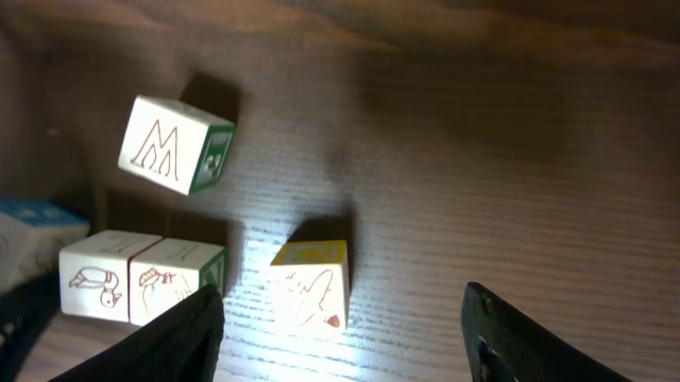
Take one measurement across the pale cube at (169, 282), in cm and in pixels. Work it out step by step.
Actual size ≈ 3.8 cm
Endpoints: (131, 282), (223, 282)
Apparent size = 223 − 131 = 92 px
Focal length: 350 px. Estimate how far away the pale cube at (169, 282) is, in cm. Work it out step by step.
Distance from the camera = focal length × actual size / apparent size = 350 × 3.8 / 92 = 14.5 cm
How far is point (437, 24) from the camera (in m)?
0.145
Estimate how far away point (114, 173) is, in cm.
16.6
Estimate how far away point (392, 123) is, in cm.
15.3
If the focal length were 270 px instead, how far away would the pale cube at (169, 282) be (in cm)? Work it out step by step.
Distance from the camera = focal length × actual size / apparent size = 270 × 3.8 / 92 = 11.2 cm
